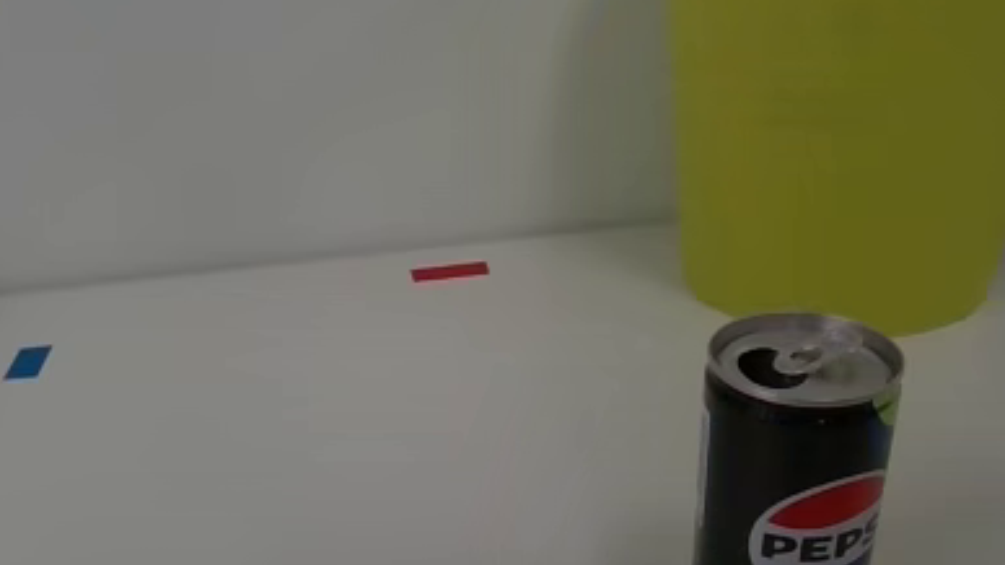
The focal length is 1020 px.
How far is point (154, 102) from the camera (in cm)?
60.2
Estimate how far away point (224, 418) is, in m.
0.50
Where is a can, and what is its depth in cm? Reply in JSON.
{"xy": [793, 439], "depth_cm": 27.0}
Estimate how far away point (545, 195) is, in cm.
64.4
